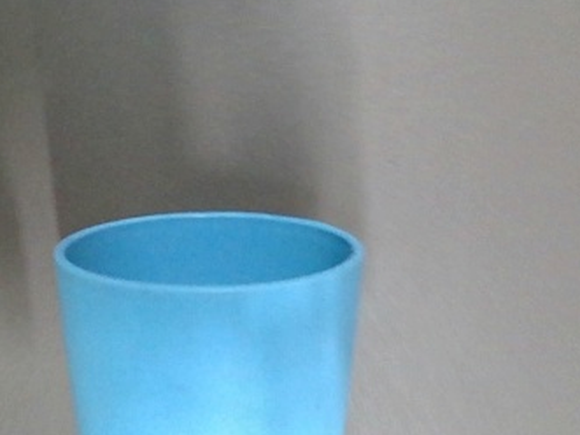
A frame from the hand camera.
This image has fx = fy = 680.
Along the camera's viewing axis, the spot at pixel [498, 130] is 21.3cm out.
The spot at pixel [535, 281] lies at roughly 21.9cm from the camera.
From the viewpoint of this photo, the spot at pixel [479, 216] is 21.5cm away.
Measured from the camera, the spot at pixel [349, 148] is 20.8cm away.
